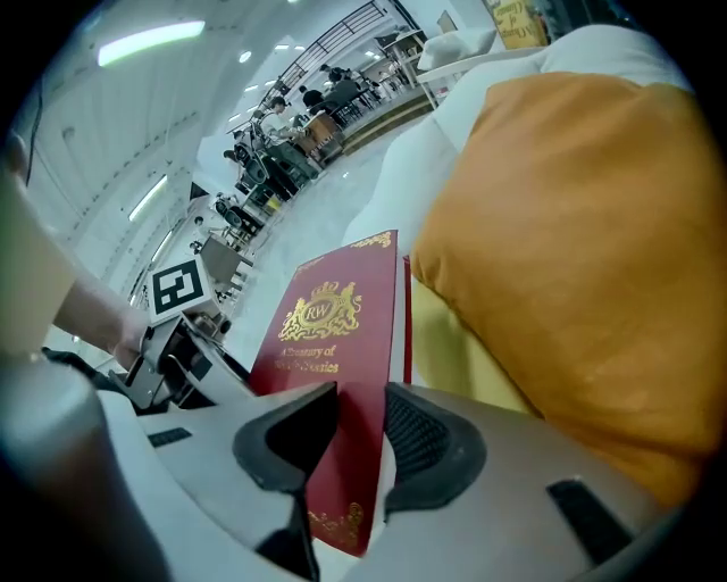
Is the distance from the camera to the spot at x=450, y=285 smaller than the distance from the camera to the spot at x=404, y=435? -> no
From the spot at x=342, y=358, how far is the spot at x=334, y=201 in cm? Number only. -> 153.9
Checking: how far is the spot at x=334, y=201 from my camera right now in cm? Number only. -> 136.5
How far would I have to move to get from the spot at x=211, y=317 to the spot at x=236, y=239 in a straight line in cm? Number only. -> 460.7
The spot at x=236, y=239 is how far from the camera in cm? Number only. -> 348.9
